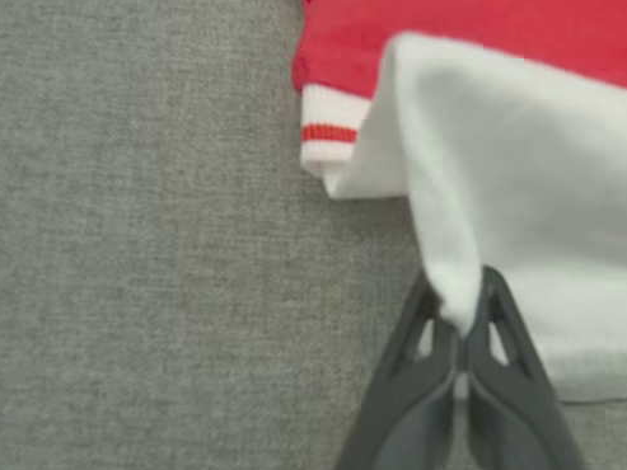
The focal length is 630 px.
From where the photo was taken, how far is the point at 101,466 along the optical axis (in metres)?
0.107

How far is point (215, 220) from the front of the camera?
12.5 centimetres

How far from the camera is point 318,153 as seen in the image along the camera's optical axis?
111 millimetres

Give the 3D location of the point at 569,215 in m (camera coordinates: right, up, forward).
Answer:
(0.041, 0.003, 0.096)

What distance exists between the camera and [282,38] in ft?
0.475

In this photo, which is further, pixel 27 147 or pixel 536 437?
pixel 27 147

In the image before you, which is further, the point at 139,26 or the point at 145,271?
the point at 139,26

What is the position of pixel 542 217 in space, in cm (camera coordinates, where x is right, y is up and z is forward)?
(3.7, 0.3, 9.7)

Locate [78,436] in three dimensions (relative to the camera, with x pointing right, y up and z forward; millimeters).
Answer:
(-38, -33, 109)

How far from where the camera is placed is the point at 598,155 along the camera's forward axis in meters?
0.088

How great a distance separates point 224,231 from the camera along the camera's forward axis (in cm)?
12.4

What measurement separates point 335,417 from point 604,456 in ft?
0.163

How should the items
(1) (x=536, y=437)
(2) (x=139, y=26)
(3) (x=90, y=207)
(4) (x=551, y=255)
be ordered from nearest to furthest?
(1) (x=536, y=437) → (4) (x=551, y=255) → (3) (x=90, y=207) → (2) (x=139, y=26)

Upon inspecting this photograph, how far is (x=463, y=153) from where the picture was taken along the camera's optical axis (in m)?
0.090

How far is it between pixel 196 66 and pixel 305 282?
0.055 meters

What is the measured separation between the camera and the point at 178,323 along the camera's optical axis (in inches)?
4.58

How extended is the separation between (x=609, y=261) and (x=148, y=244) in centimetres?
8.4

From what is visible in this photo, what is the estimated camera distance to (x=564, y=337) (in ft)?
0.339

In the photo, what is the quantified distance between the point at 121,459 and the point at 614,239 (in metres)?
0.090

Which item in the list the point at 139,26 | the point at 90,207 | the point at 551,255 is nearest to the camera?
the point at 551,255

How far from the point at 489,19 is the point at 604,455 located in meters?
0.099

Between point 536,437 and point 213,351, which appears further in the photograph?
point 213,351
